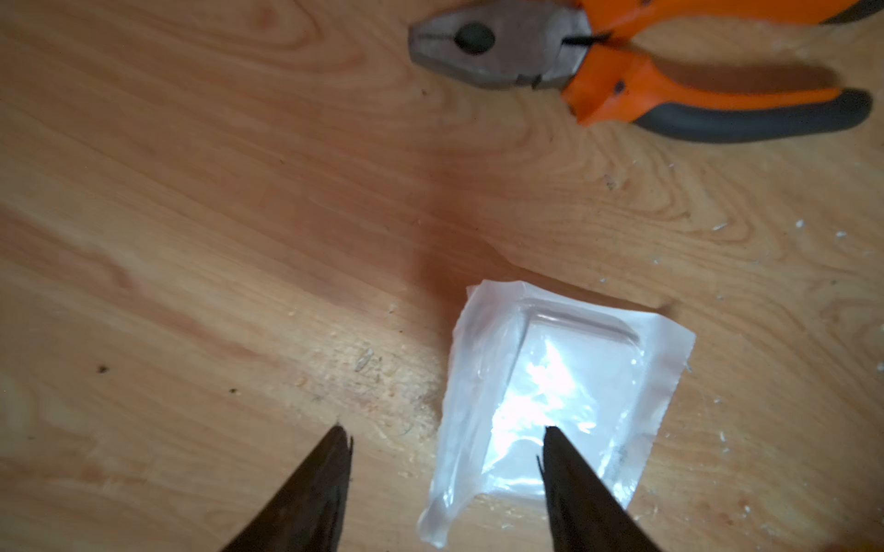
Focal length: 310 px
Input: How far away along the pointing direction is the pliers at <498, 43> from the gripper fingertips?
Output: 2.3 inches
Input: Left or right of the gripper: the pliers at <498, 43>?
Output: right
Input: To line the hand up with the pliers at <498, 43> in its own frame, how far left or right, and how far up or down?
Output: 0.7 inches right and 4.1 inches up
